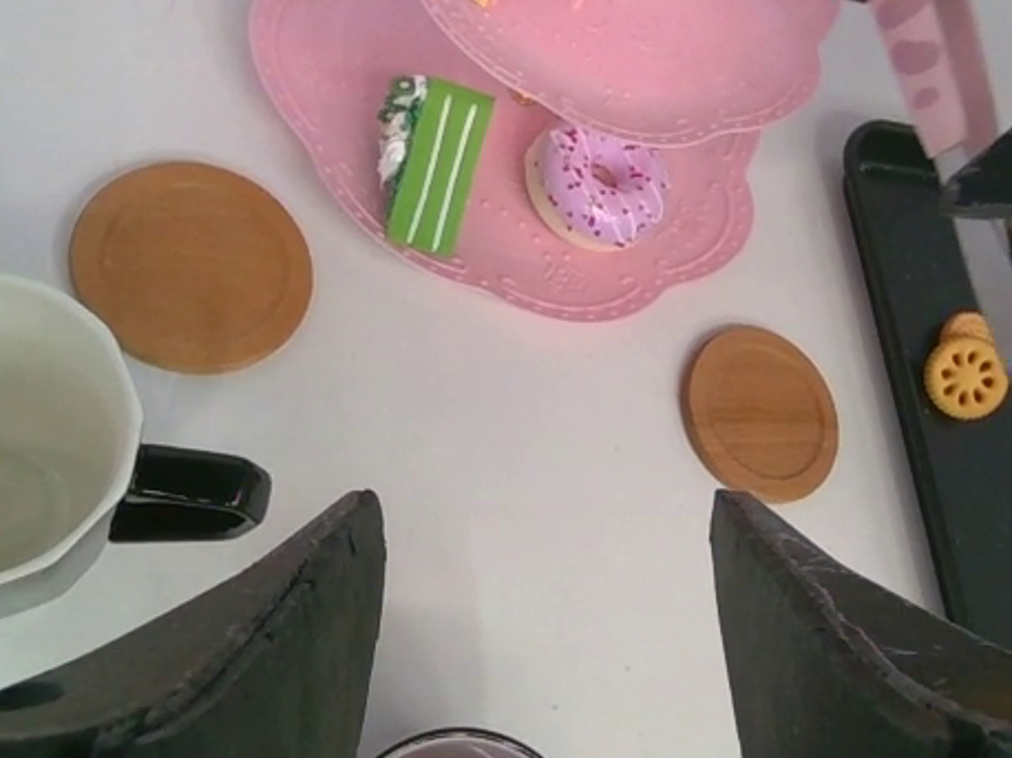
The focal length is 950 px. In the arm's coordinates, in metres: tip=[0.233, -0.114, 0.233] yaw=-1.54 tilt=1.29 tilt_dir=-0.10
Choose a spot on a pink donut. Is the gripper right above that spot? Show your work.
Pink donut: pixel (595, 173)
Where the gripper would land: (291, 663)
Gap right in the image ≈ 0.115 m
Gap up in the image ≈ 0.225 m
Image right, in the arm's axes = (cos(yaw), sin(yaw)) = (cos(-1.54), sin(-1.54)) = (0.031, -1.000)
Image up, in the arm's axes = (-sin(yaw), cos(yaw)) = (1.000, 0.031)
Move = gap right × image right + gap up × image up = 0.115 × (0.031, -1.000) + 0.225 × (1.000, 0.031) = (0.229, -0.108) m
New position = tip + move = (0.233, -0.114) + (0.229, -0.108) = (0.462, -0.222) m
Distance to move = √(0.229² + (-0.108)²) = 0.253 m
Lined up (within 0.02 m)? 0.253 ≥ 0.02, so no
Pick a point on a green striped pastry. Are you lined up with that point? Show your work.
Green striped pastry: pixel (438, 116)
Where the gripper would land: (291, 663)
Gap right in the image ≈ 0.032 m
Gap up in the image ≈ 0.216 m
Image right, in the arm's axes = (cos(yaw), sin(yaw)) = (cos(-1.54), sin(-1.54)) = (0.031, -1.000)
Image up, in the arm's axes = (-sin(yaw), cos(yaw)) = (1.000, 0.031)
Move = gap right × image right + gap up × image up = 0.032 × (0.031, -1.000) + 0.216 × (1.000, 0.031) = (0.217, -0.025) m
New position = tip + move = (0.233, -0.114) + (0.217, -0.025) = (0.450, -0.139) m
Distance to move = √(0.217² + (-0.025)²) = 0.218 m
Lined up (within 0.02 m)? 0.218 ≥ 0.02, so no
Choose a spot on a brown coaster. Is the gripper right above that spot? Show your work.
Brown coaster: pixel (191, 259)
Where the gripper would land: (291, 663)
Gap right in the image ≈ -0.053 m
Gap up in the image ≈ 0.151 m
Image right, in the arm's axes = (cos(yaw), sin(yaw)) = (cos(-1.54), sin(-1.54)) = (0.031, -1.000)
Image up, in the arm's axes = (-sin(yaw), cos(yaw)) = (1.000, 0.031)
Move = gap right × image right + gap up × image up = -0.053 × (0.031, -1.000) + 0.151 × (1.000, 0.031) = (0.149, 0.058) m
New position = tip + move = (0.233, -0.114) + (0.149, 0.058) = (0.382, -0.056) m
Distance to move = √(0.149² + 0.058²) = 0.160 m
Lined up (within 0.02 m)? 0.160 ≥ 0.02, so no
